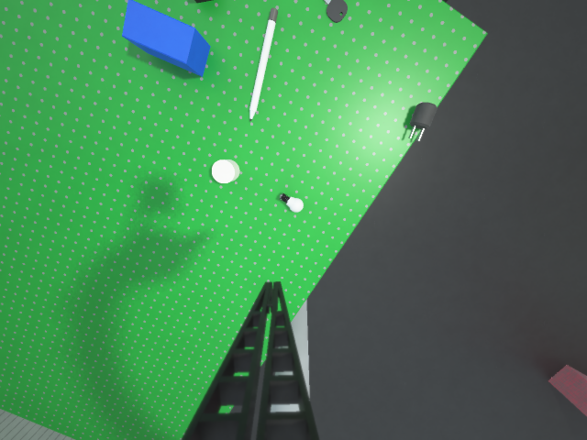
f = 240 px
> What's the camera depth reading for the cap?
Roughly 352 mm
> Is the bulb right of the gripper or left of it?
Right
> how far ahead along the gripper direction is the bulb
Roughly 243 mm
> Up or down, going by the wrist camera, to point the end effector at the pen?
Up
